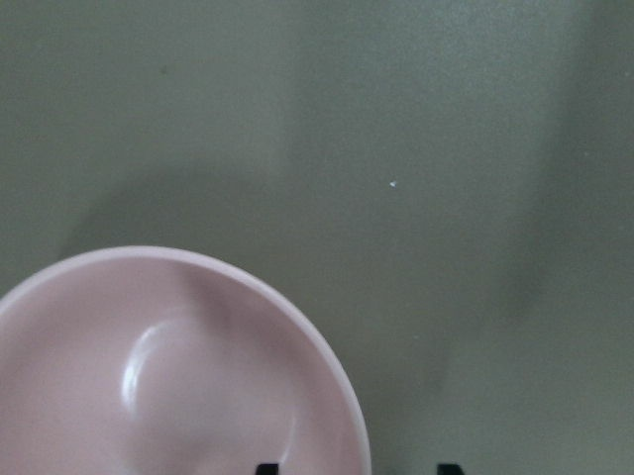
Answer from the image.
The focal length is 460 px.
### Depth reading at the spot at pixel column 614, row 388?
18.4 cm

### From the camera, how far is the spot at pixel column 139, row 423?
18.8 cm

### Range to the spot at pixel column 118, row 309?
17.2 cm

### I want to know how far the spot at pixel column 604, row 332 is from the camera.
18.3 cm

